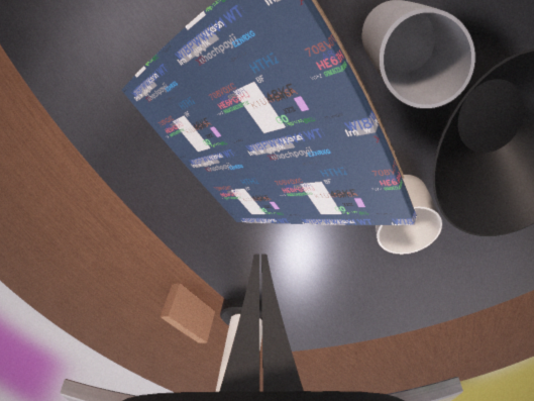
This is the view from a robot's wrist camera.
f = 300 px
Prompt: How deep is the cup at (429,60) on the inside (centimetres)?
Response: 5.8

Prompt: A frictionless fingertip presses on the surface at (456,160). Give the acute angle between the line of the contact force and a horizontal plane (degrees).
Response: 38

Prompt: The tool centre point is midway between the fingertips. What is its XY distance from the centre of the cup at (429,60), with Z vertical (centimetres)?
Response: 10.5

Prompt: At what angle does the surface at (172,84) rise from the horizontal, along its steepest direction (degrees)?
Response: 25

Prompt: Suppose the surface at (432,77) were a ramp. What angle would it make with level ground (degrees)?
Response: 89

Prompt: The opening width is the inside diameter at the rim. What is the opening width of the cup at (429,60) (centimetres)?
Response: 5.4

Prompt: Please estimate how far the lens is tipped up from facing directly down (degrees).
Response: 42

